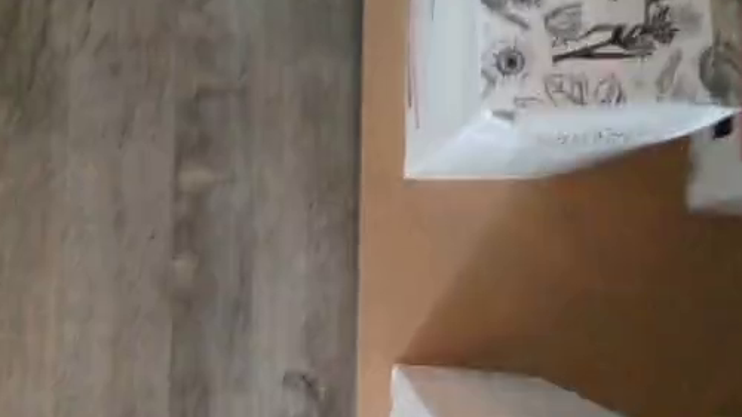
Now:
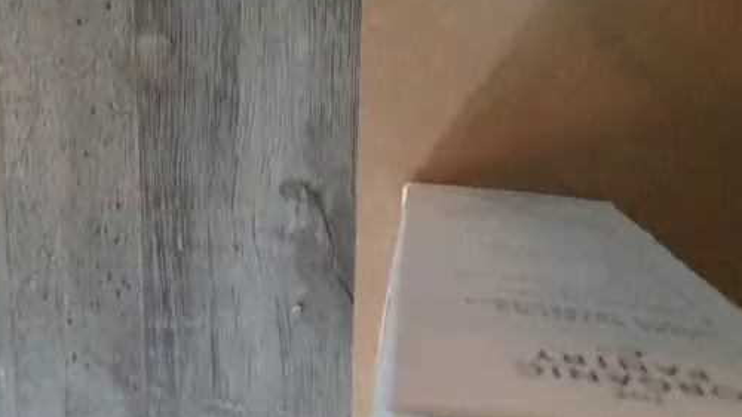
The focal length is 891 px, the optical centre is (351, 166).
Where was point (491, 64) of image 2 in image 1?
[452, 276]
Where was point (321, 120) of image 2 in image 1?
[315, 323]
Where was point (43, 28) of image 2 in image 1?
[100, 253]
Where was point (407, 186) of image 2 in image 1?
[395, 366]
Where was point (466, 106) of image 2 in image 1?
[436, 306]
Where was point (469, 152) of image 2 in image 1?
[439, 340]
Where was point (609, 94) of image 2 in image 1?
[535, 297]
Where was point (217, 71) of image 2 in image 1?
[235, 285]
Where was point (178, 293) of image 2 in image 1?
out of view
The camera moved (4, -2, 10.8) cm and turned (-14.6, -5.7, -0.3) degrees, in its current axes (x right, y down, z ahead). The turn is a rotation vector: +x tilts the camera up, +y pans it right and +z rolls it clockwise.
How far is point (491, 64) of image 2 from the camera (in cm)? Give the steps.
Same point in image 1: (452, 276)
Lens distortion: small
With the camera's turn undone = (452, 276) rotated by (14.6, 5.7, 0.3) degrees = (544, 48)
Parallax in x = 544 - 491 = 53 px
Pixels from centre = 544 - 351 = 193 px
Depth = (focal length * move right - pixels from centre * move ahead) / parallax = (891 * 4 - 193 * 10.8) / 53 = (3564 - 2084.4) / 53 = 1479.6 / 53 = 27.9 cm
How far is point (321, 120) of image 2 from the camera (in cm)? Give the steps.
Same point in image 1: (315, 323)
Lens distortion: small
With the camera's turn undone = (315, 323) rotated by (14.6, 5.7, 0.3) degrees = (404, 94)
Parallax in x = 404 - 321 = 83 px
Pixels from centre = 404 - 351 = 53 px
Depth = (focal length * move right - pixels from centre * move ahead) / parallax = (891 * 4 - 53 * 10.8) / 83 = (3564 - 572.4) / 83 = 2991.6 / 83 = 36.0 cm
